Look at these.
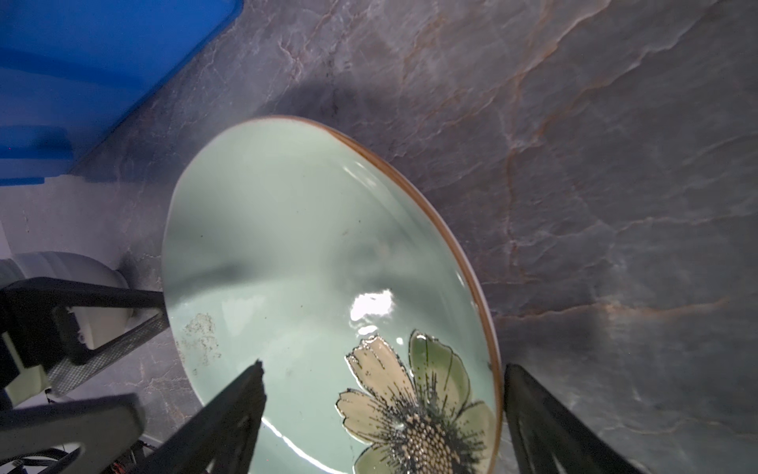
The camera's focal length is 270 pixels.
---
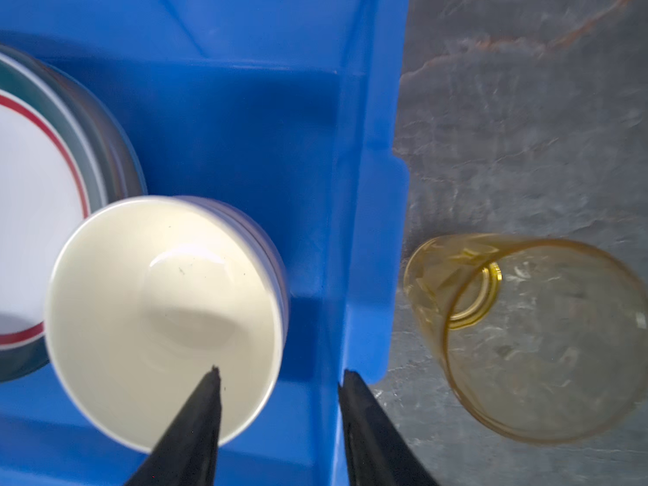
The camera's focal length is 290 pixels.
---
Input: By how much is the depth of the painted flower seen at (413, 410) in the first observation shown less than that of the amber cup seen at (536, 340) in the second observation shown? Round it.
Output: 4 inches
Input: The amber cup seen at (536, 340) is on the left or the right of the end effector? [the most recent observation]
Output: right
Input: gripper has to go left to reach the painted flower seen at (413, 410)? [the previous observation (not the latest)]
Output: no
